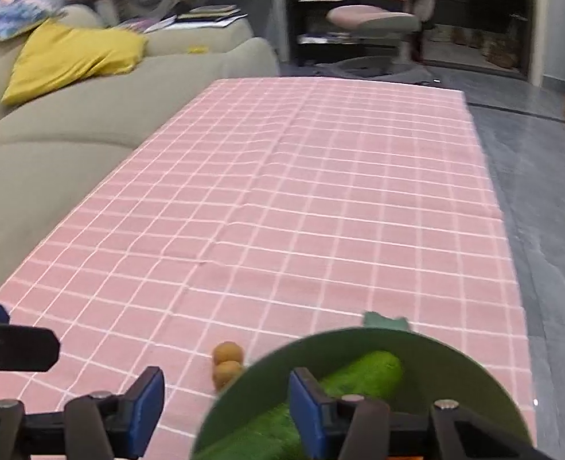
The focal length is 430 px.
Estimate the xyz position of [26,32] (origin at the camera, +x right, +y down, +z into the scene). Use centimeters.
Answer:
(-87.6, -73.7, 121.7)

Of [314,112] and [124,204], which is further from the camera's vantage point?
[314,112]

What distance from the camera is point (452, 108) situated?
32.73 inches

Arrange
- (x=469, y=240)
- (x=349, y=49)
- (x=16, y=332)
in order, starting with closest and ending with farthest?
(x=16, y=332), (x=469, y=240), (x=349, y=49)

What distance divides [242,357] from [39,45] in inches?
53.62

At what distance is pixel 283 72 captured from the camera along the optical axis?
94.95 inches

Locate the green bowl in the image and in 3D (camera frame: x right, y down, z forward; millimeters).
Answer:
(463, 375), at (120, 90, 249)

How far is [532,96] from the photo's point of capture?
7.359 ft

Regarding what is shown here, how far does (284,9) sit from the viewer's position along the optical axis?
8.203 ft

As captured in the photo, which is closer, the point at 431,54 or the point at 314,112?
the point at 314,112

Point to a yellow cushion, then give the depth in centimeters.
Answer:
(68, 57), 117.2 centimeters

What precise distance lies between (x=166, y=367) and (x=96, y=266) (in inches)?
7.36

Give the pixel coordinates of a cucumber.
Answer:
[286,424]

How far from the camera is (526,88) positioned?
7.752ft

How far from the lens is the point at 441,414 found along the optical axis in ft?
0.29

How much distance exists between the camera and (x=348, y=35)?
2498mm

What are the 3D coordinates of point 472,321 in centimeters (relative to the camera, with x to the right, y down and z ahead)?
(18.3, 8.2, 37.6)

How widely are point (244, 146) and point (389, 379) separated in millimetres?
531

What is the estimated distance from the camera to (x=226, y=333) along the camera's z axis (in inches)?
14.98

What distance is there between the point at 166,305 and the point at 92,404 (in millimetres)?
335
